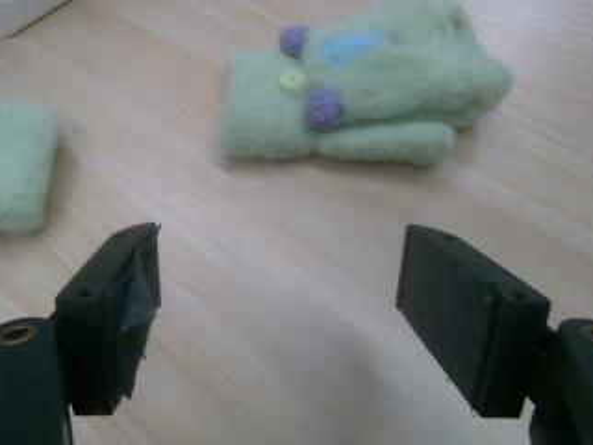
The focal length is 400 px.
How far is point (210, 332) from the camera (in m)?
0.135
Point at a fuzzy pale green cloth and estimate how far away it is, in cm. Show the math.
Position in the image: (371, 84)
Endpoints: (229, 75), (508, 85)
Size in pixels = sqrt((508 - 229)**2 + (85 - 75)**2) = 279 px
Actual size ~ 11.0 cm
Distance from the camera = focal length * actual size / size in pixels = 400 * 11.0 / 279 = 15.8 cm
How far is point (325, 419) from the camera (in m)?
0.120
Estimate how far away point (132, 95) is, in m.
0.194
